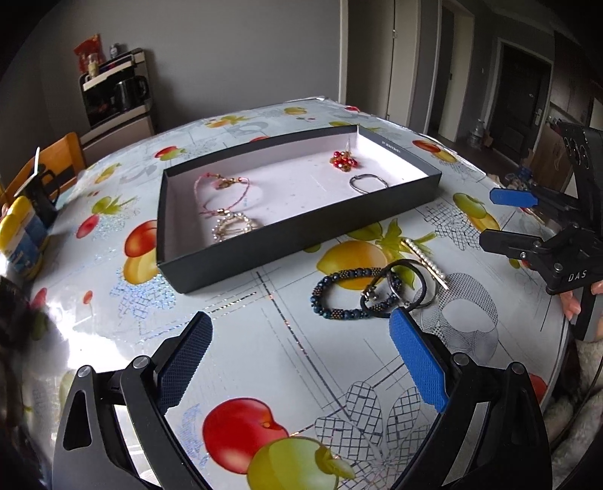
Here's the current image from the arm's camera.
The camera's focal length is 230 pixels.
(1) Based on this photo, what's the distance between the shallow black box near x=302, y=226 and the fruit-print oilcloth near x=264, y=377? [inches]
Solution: 4.5 in
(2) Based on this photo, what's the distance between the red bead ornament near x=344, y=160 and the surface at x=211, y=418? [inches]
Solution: 12.2 in
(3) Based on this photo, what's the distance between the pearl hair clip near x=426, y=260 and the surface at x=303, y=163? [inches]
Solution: 8.1 in
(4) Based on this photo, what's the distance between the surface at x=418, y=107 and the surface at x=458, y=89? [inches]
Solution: 42.8 in
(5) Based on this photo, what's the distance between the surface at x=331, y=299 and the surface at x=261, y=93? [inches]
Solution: 58.9 in
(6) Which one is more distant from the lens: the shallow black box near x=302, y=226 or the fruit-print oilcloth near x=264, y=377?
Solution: The shallow black box
